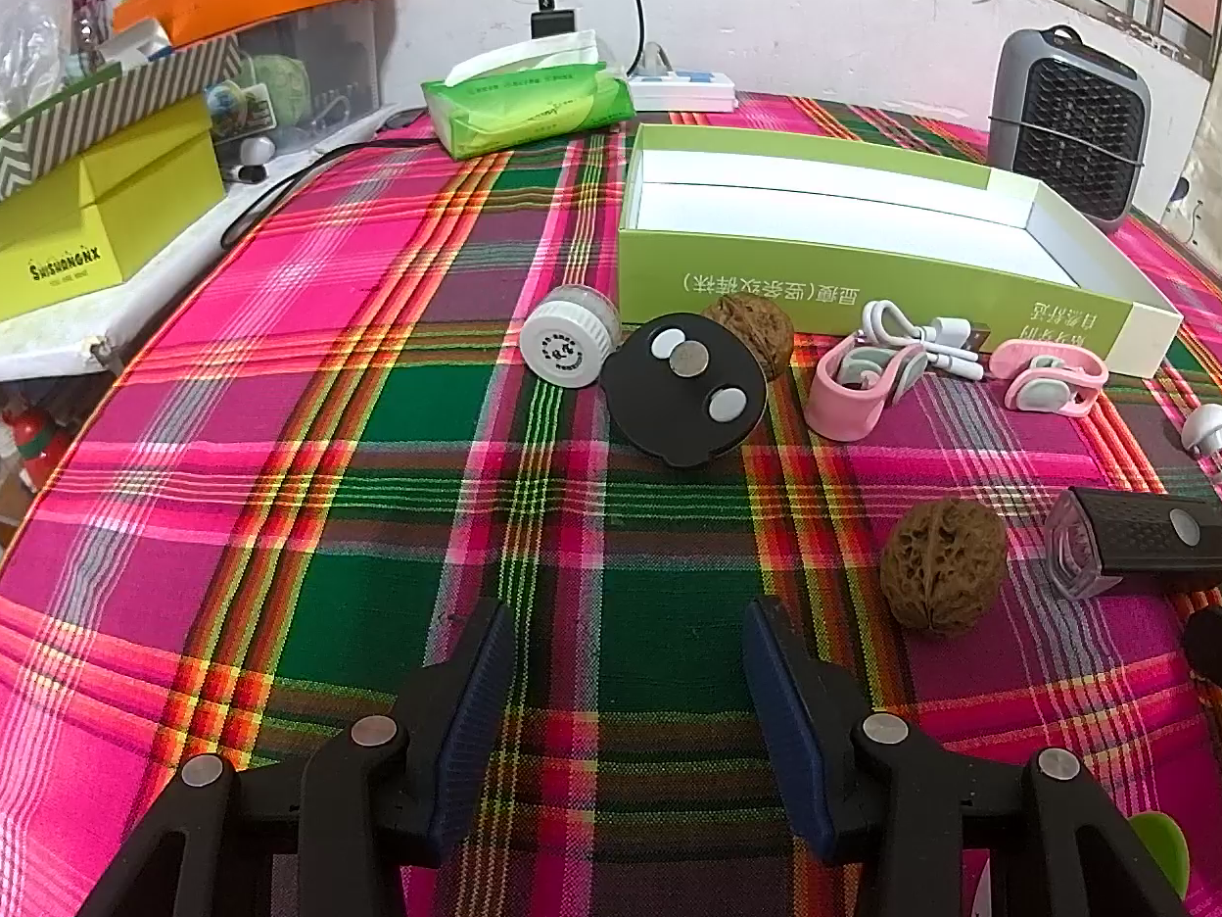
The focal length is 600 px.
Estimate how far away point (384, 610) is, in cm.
12.9
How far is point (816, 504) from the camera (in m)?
0.150
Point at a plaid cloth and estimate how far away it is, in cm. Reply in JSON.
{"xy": [333, 456], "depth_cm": 16.4}
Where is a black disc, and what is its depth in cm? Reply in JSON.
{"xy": [659, 411], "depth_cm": 15.9}
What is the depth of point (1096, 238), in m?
0.224
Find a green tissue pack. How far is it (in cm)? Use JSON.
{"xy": [495, 111], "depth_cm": 34.5}
